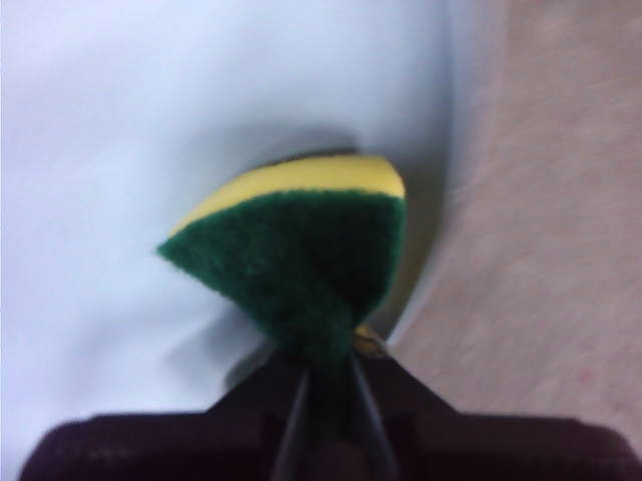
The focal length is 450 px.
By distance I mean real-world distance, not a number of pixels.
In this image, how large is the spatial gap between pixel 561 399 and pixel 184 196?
0.28 metres

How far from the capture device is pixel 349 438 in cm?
10.2

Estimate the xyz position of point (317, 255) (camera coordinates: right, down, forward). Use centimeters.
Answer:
(-0.3, 0.4, 11.8)

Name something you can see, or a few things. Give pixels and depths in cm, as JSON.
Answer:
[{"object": "cloth", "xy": [301, 252], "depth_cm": 11.8}, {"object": "plate", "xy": [119, 130], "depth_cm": 15.3}]

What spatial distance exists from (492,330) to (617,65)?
22.8 cm

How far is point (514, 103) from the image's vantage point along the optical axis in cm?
31.0

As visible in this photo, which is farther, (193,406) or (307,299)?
(193,406)

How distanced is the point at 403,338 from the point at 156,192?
0.17 meters

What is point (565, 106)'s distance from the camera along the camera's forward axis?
12.76 inches

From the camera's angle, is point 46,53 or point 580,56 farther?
point 580,56

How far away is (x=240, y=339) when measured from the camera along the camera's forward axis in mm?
176

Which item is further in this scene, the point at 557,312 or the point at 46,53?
the point at 557,312

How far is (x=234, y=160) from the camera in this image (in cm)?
16.3

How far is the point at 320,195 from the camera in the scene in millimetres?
124

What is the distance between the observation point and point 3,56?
0.439 feet

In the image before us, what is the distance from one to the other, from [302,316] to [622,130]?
1.114 feet

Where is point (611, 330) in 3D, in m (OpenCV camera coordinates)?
(0.202, 0.065, 0.325)

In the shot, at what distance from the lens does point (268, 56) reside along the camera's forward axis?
0.16 meters
